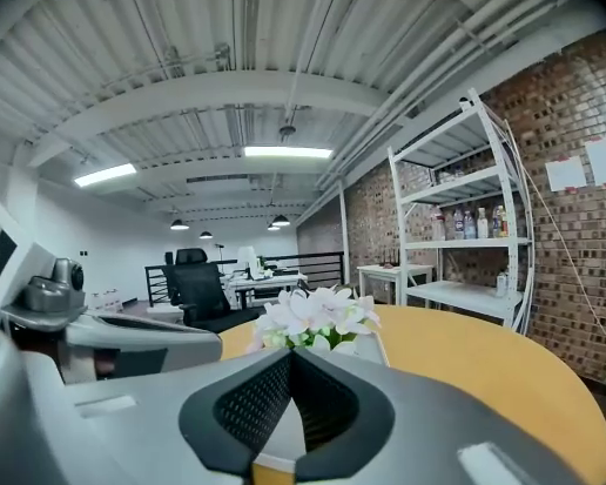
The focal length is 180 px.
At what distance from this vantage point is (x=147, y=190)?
3.697m

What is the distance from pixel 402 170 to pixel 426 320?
2314mm

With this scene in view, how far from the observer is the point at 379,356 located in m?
0.343

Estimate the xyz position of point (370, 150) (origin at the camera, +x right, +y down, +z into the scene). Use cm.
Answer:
(113.9, -156.5, 279.3)

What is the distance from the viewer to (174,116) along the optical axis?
1.819 m

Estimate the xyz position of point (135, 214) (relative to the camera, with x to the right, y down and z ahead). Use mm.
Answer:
(-4610, -908, 3811)

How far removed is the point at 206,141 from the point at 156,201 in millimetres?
3086

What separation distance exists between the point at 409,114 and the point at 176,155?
3719 mm

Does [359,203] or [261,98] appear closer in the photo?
[261,98]

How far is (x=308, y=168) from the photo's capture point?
3415 millimetres

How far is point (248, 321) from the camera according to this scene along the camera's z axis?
51.54 inches

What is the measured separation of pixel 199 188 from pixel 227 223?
150.3 centimetres

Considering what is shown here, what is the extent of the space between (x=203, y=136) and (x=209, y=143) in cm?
20.0

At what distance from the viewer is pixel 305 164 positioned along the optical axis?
11.112 feet

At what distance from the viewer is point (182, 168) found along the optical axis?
114.33 inches

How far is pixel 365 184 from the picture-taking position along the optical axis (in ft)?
10.189

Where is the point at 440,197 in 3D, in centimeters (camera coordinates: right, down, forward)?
(127.3, -43.9, 141.5)

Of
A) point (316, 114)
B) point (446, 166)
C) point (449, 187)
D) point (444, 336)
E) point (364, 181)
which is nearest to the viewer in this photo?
point (444, 336)

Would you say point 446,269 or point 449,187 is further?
point 446,269

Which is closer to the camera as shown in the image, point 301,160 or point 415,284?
point 415,284

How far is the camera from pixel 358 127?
2570 millimetres

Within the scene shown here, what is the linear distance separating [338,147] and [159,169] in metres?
3.477

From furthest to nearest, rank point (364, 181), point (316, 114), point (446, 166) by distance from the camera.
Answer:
point (364, 181)
point (316, 114)
point (446, 166)
